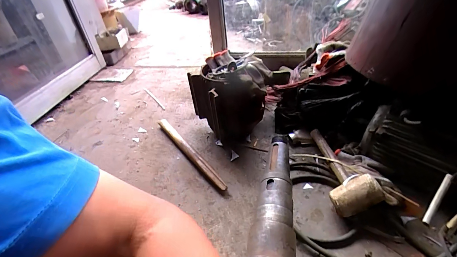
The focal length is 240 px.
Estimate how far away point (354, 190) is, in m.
0.599
